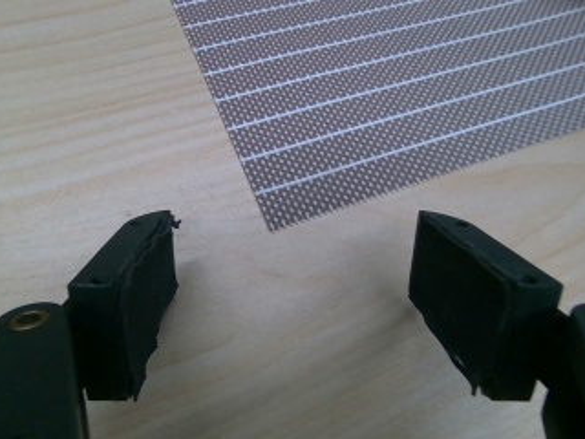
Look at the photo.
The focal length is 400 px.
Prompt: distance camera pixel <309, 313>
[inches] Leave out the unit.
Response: 4.2

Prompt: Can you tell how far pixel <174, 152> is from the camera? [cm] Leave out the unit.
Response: 12.3

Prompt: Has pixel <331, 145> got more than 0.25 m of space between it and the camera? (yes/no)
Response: no

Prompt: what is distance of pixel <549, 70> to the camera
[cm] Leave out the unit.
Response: 15.4

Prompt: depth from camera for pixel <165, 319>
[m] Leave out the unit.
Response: 0.102

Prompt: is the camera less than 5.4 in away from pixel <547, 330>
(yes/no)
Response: yes

